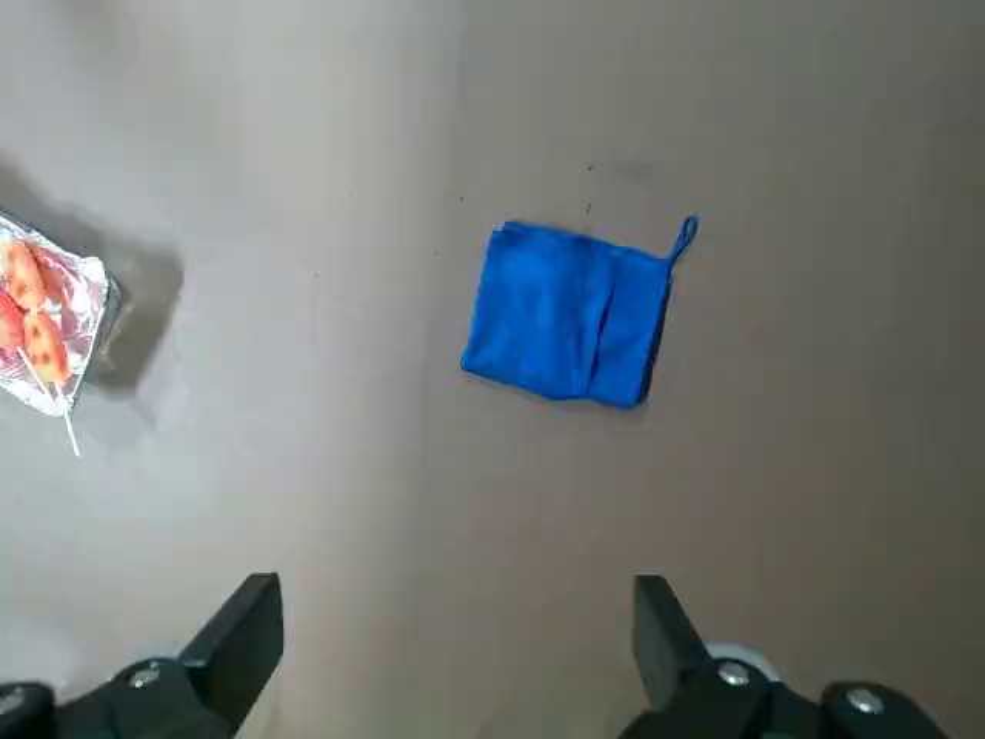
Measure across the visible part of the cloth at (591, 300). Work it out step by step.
Real size ≈ 16.9 cm
Edges: (482, 275), (662, 317)
Size in the image = √((662 - 482)² + (317 - 275)²) = 185 px
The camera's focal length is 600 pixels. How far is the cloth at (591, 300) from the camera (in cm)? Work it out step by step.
Distance from the camera = focal length × real size / size in the image = 600 × 16.9 / 185 = 54.8 cm
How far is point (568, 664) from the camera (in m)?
0.600
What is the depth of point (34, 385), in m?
0.558
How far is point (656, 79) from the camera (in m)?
0.529
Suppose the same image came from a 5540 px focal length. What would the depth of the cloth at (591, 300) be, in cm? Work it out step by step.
Distance from the camera = focal length × real size / size in the image = 5540 × 16.9 / 185 = 506.1 cm
